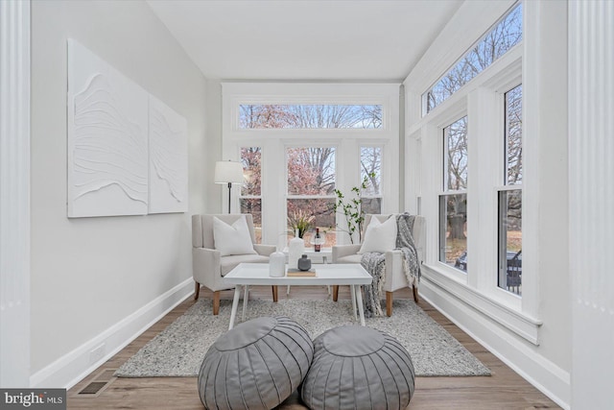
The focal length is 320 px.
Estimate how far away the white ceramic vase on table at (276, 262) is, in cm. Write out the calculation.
Opposite edges: (277, 251), (277, 277)
True size ~ 20.4 cm
Size in pixels = 277 - 251 = 26 px
Distance = focal length * true size / size in pixels = 320 * 20.4 / 26 = 251.1 cm
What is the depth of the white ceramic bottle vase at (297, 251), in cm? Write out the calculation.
Opposite edges: (297, 229), (295, 269)
True size ~ 33.4 cm
Size in pixels = sqrt((297 - 295)**2 + (269 - 229)**2) = 40 px
Distance = focal length * true size / size in pixels = 320 * 33.4 / 40 = 267.2 cm
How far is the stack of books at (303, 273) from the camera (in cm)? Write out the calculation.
Opposite edges: (286, 273), (315, 273)
True size ~ 23.2 cm
Size in pixels = 315 - 286 = 29 px
Distance = focal length * true size / size in pixels = 320 * 23.2 / 29 = 256.0 cm
